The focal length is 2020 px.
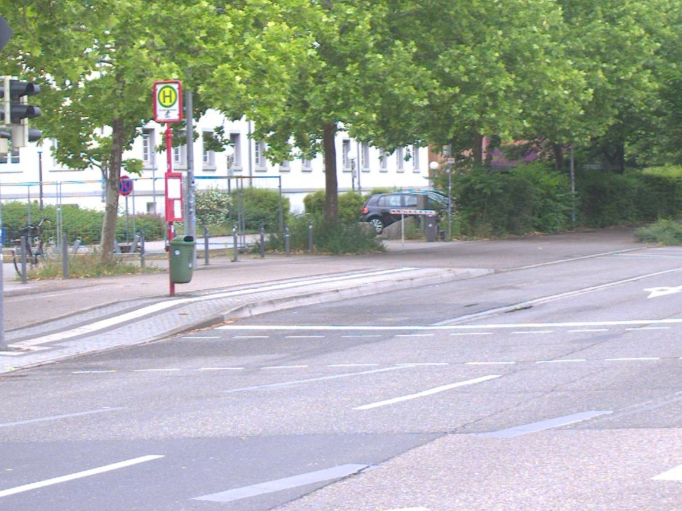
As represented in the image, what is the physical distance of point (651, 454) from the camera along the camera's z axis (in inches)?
485

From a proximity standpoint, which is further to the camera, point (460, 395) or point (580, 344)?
point (580, 344)

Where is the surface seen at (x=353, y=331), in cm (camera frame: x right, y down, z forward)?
(16, 98, 2659)

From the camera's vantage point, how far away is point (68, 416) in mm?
16220

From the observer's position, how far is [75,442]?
14.0m

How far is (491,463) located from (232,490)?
1.66 m

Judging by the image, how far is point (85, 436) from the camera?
1447 centimetres

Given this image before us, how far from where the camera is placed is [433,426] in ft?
46.7

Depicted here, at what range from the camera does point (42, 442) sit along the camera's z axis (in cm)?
1385

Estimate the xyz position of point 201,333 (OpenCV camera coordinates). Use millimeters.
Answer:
(-1830, 1020, 26563)

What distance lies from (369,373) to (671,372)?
3028 millimetres

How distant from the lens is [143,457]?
512 inches

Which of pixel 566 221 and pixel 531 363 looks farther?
pixel 566 221

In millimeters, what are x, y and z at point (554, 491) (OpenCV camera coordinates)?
(1129, 1244, 10795)

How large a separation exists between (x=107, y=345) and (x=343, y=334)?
306 centimetres

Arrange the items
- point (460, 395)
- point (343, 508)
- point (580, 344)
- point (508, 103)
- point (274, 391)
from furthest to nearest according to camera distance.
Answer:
point (508, 103)
point (580, 344)
point (274, 391)
point (460, 395)
point (343, 508)

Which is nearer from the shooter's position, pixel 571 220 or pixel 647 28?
pixel 647 28

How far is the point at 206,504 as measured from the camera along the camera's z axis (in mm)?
10806

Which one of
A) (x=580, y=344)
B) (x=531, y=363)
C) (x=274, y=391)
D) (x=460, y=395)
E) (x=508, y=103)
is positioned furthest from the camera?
(x=508, y=103)

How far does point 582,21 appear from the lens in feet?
199

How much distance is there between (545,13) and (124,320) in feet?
88.3

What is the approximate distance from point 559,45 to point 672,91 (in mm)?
12679

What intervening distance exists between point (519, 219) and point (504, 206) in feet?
3.35
